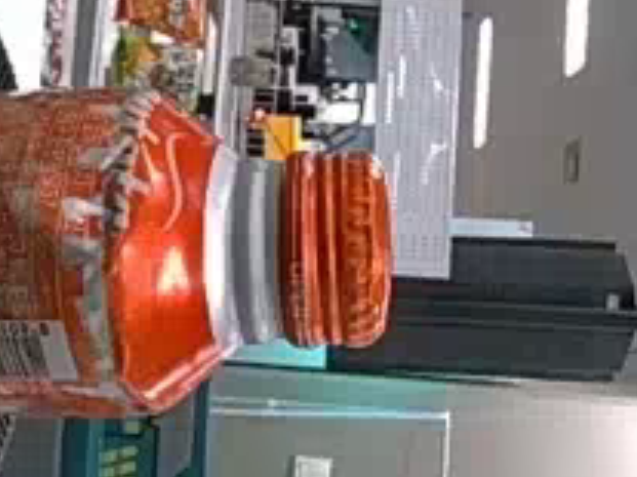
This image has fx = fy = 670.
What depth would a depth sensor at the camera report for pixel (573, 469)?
It's roughly 2.27 metres from the lens.

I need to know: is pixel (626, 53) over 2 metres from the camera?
yes

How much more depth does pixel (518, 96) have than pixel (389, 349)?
3.82 metres behind.

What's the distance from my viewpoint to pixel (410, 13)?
Its depth is about 1.63 metres.

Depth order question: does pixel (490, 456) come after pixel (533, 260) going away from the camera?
yes

